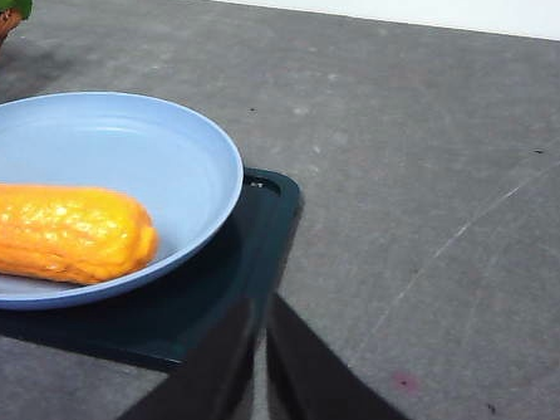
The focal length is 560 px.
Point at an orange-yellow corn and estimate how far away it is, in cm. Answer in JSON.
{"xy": [20, 232], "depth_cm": 26.3}
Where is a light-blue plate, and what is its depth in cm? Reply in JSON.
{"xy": [127, 146], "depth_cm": 39.0}
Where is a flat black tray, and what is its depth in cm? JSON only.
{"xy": [222, 291], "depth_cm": 29.1}
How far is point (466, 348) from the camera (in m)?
0.270
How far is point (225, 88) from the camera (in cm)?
50.4
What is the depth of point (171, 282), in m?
0.294
